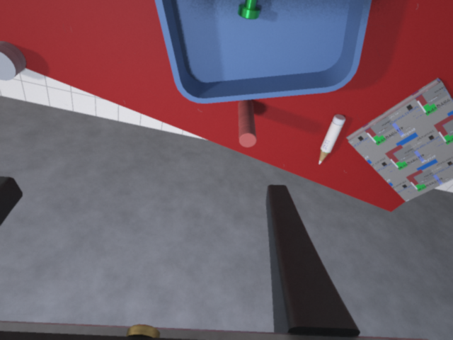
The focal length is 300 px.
Estimate the straight-line distance from the gripper tips to the book.
Answer:
44.6 cm
Estimate the straight-line distance from the gripper tips to the cylinder near (246, 123).
Answer:
26.5 cm
Estimate the straight-line distance from the gripper tips to the tray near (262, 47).
Answer:
30.0 cm
Estimate the straight-line distance from the gripper tips to the marker.
Answer:
37.0 cm
Estimate the straight-line distance from the gripper tips to the cylinder near (10, 61).
Answer:
35.4 cm
Estimate the straight-line distance from the gripper tips to the spot at pixel (240, 114).
Answer:
28.9 cm
Is the gripper currently to the right of the spot at pixel (92, 60), so that it must move left?
Answer:
yep
